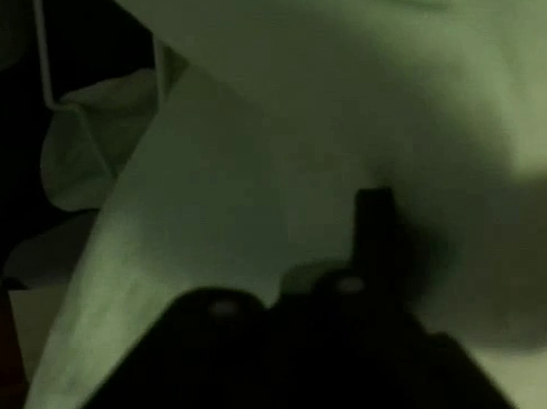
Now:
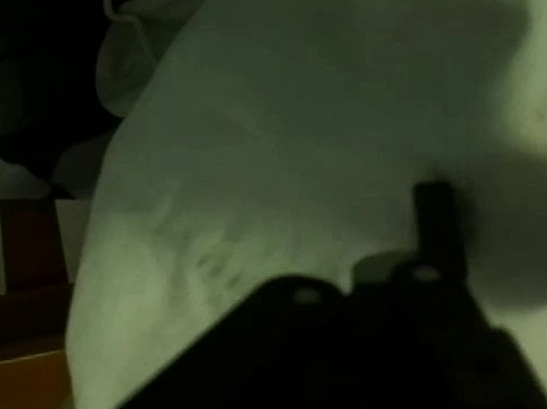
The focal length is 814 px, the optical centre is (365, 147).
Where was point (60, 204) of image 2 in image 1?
[14, 296]
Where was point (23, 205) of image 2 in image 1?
out of view
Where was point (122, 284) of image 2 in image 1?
out of view
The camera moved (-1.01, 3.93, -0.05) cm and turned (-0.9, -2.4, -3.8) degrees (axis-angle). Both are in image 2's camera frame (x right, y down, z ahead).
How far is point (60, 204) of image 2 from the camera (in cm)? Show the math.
Match in image 1: (14, 296)
Lens distortion: small
Corrected for the turn = (14, 296) rotated by (0.9, 2.4, 3.8) degrees = (46, 258)
Parallax in y = 258 - 204 = 54 px
Pixels from centre = 258 - 147 = 111 px
Depth = (focal length × move down - pixels from centre × move ahead) / parallax = (814 × 3.93 - 111 × (-0.05)) / 54 = (3199.02 - (-5.55)) / 54 = 3204.57 / 54 = 59.3 cm
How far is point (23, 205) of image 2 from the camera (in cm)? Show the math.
Match in image 1: out of view, so can't triangulate
Estimated depth ≈ 58.7 cm
